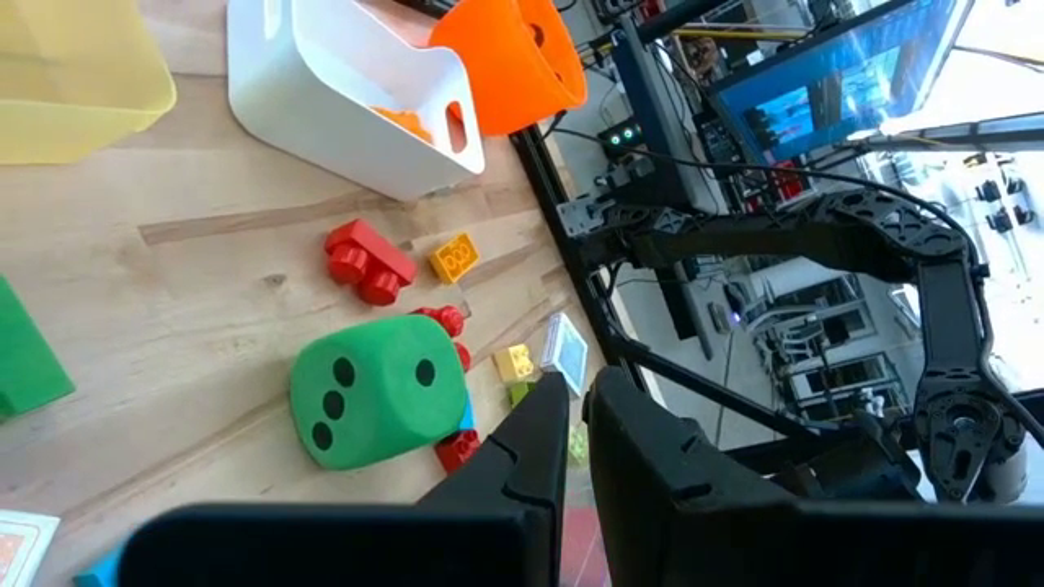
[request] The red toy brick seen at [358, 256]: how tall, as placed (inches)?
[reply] 1.2
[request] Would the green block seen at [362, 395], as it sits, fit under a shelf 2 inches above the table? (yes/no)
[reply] no
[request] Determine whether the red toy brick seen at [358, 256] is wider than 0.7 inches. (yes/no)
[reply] yes
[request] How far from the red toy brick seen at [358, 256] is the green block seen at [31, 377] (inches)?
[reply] 7.9
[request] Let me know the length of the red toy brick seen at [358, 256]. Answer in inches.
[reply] 2.4
